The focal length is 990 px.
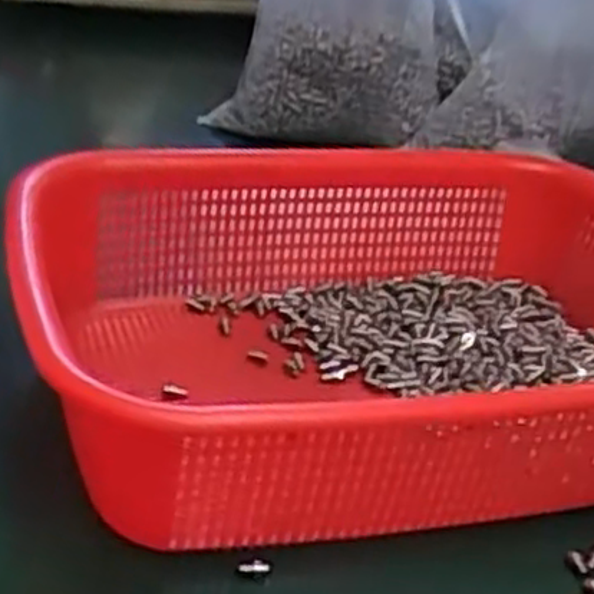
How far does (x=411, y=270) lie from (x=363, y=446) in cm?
21.6

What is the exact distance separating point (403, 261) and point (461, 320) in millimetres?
49

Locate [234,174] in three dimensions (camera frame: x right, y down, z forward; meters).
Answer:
(-0.030, -0.058, 0.467)

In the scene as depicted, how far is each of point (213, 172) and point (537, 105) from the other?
25.5 cm

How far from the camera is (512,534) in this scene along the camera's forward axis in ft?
1.179

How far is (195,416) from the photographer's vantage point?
0.921 feet

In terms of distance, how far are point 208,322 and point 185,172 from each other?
7.1cm

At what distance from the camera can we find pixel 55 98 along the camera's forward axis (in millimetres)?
1085

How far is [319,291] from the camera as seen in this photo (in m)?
0.490

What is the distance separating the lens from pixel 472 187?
0.501 meters

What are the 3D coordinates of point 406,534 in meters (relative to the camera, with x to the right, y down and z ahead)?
(0.039, 0.084, 0.348)

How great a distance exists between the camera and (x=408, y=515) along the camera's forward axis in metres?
0.340

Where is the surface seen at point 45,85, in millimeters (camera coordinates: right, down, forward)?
(-275, -230, 1078)

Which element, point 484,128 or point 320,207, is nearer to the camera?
point 320,207

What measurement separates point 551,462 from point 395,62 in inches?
15.34

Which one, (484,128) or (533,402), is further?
(484,128)

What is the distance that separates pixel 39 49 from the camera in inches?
40.99

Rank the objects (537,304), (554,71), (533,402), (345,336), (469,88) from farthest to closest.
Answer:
1. (469,88)
2. (554,71)
3. (537,304)
4. (345,336)
5. (533,402)

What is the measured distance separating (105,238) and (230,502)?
0.178 meters

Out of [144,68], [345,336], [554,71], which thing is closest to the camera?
[345,336]

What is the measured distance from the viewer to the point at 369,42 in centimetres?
65.8

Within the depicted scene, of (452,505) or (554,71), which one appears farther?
(554,71)

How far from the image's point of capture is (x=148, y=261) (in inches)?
18.40
